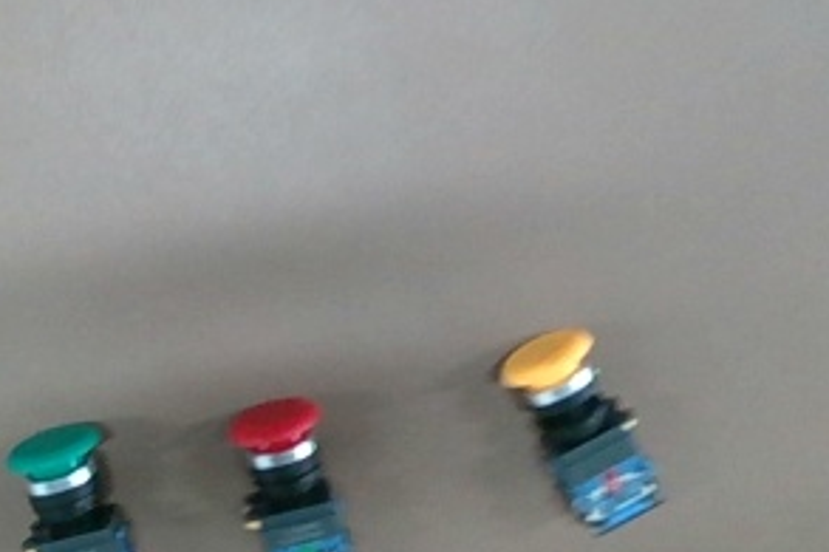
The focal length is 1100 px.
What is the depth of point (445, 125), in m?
0.465
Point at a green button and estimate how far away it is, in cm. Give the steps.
Location: (49, 457)
Edges: (15, 472), (101, 429)
Size in pixels = √((101 - 15)² + (472 - 429)²) = 96 px
Real size ≈ 3.8 cm
Depth = focal length × real size / size in pixels = 1100 × 3.8 / 96 = 43.5 cm
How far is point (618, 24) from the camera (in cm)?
46.6
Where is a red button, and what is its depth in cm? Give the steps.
Location: (281, 423)
Edges: (230, 434), (319, 419)
Size in pixels = √((319 - 230)² + (434 - 419)²) = 90 px
Real size ≈ 3.7 cm
Depth = focal length × real size / size in pixels = 1100 × 3.7 / 90 = 45.2 cm
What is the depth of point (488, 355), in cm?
47.4
